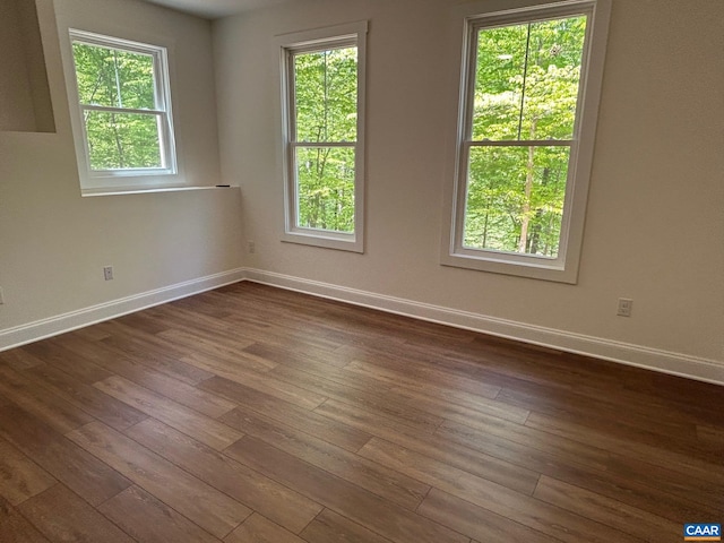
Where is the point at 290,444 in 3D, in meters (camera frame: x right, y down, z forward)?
(-0.34, 0.82, 2.05)

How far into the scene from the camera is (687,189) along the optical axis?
257 centimetres

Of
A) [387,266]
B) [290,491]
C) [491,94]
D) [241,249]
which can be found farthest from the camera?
[241,249]

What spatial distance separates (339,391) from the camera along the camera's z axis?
99.0 inches

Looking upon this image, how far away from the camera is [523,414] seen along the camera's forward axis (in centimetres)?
231

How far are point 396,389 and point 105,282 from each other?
2.61 metres

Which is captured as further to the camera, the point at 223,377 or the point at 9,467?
the point at 223,377

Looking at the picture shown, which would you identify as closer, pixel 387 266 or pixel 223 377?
pixel 223 377

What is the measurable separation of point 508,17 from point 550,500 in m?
2.92

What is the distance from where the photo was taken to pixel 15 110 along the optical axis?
10.2 ft

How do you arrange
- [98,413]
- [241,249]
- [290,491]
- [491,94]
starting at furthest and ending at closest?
[241,249] > [491,94] > [98,413] > [290,491]

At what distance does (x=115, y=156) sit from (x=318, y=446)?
3.17 metres

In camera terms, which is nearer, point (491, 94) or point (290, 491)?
point (290, 491)

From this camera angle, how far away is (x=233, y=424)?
2.19 meters

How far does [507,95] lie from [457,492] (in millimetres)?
2581

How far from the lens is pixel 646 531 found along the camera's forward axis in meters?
1.59

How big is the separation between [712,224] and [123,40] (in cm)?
453

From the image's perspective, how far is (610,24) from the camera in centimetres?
259

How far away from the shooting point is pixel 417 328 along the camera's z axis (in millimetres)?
3484

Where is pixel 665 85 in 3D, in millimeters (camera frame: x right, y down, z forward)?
(1773, -1087, 2523)

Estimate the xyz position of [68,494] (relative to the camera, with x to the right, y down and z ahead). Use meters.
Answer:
(-1.17, 0.89, 1.73)

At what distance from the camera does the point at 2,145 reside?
287cm

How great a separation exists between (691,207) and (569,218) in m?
0.66
